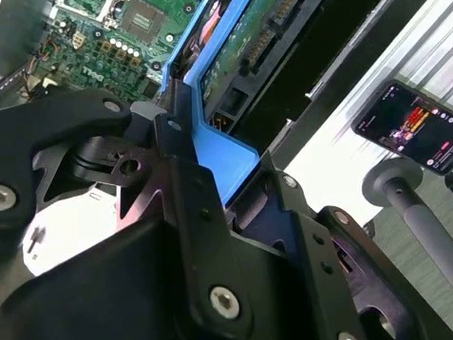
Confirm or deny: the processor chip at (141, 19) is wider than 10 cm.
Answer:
no
